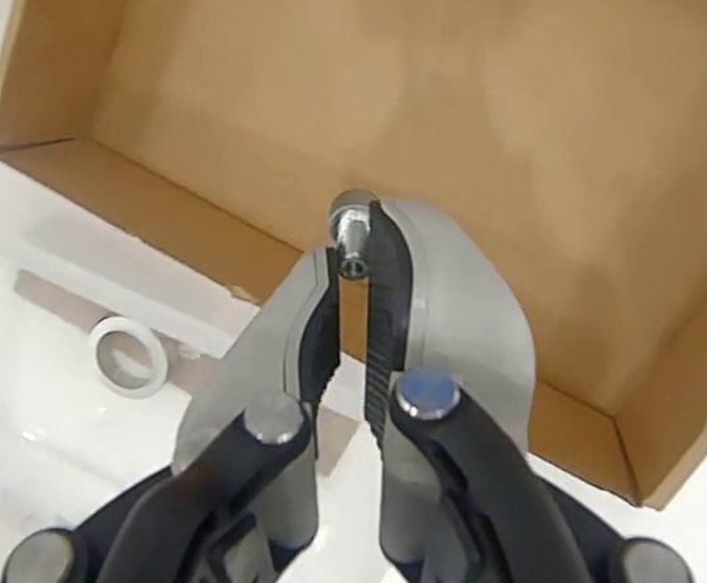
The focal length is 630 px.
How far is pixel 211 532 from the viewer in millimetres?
78

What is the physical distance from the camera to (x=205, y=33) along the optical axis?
0.940 feet

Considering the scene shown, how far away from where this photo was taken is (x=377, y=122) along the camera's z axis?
285 millimetres

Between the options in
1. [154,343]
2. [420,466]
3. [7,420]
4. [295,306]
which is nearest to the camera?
[420,466]

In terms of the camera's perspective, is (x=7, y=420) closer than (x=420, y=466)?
No

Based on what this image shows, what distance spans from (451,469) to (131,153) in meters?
0.276

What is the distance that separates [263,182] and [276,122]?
0.030m

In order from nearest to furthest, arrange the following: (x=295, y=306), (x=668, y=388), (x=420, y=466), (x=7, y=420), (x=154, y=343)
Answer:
(x=420, y=466)
(x=295, y=306)
(x=668, y=388)
(x=154, y=343)
(x=7, y=420)

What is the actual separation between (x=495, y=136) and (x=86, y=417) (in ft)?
0.953

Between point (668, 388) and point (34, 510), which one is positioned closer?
point (668, 388)

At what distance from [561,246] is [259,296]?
0.452ft

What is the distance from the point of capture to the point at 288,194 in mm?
304

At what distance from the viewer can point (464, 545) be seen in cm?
8.0

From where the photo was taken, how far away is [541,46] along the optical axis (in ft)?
0.862

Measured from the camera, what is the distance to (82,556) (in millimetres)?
75

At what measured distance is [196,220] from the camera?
292mm

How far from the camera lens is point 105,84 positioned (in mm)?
304

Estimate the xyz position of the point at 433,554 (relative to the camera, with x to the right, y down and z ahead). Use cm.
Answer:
(1.2, 3.7, 9.1)

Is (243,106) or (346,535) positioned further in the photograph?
(346,535)

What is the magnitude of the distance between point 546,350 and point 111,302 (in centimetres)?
19.7

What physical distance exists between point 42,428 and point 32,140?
200 mm

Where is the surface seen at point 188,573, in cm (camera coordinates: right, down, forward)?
(-1.8, 3.2, 7.2)

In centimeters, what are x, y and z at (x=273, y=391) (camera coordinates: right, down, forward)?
(-1.1, 1.5, 9.7)
